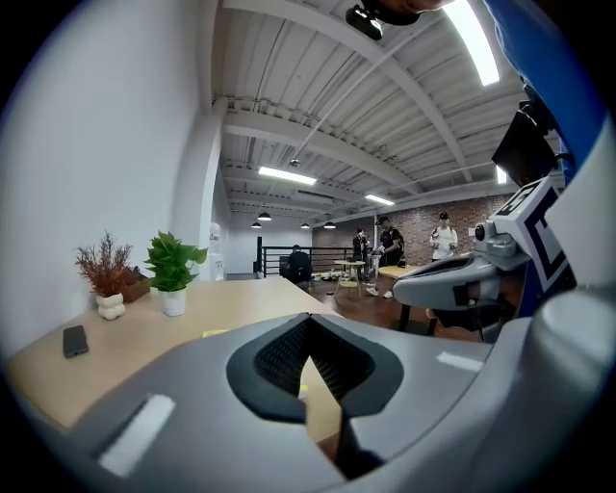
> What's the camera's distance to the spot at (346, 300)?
250.1 cm
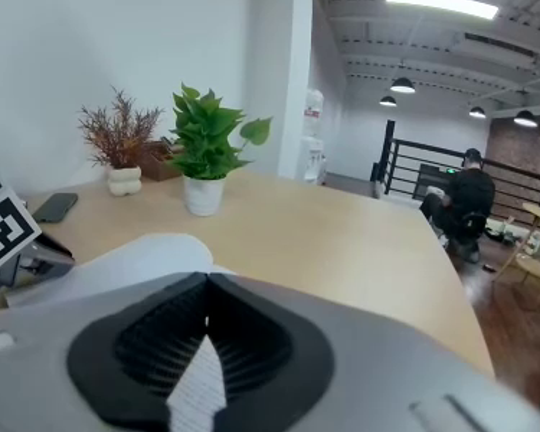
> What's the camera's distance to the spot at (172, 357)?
8.1 cm
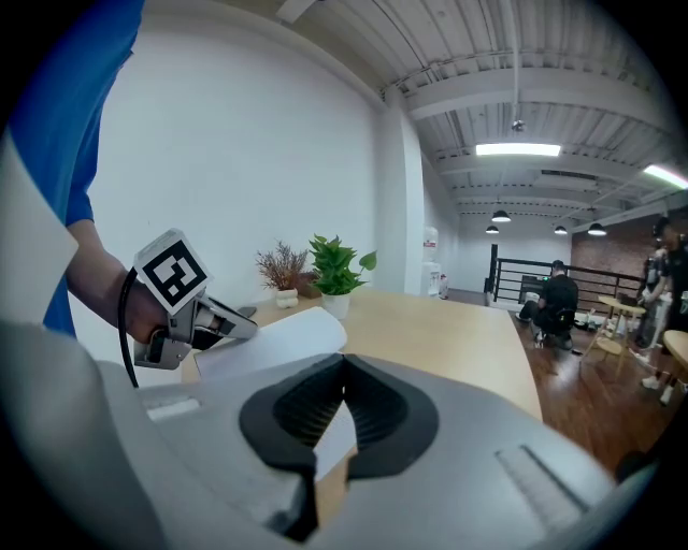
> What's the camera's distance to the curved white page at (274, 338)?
24.9 cm
